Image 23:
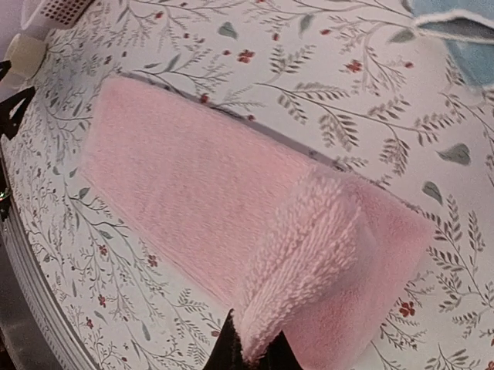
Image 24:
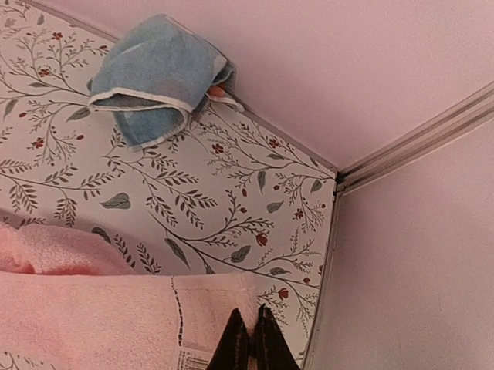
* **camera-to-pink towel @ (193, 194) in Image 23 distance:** 0.250m
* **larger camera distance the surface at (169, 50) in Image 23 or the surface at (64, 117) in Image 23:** The surface at (64, 117) in Image 23
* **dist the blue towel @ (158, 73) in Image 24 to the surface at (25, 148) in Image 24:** 0.171m
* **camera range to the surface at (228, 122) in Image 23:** 0.244m
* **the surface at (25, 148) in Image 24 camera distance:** 0.213m
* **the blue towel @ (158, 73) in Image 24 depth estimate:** 0.255m
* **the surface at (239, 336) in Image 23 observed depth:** 0.072m
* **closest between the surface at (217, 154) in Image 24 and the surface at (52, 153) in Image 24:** The surface at (52, 153) in Image 24
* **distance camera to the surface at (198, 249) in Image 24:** 0.276m
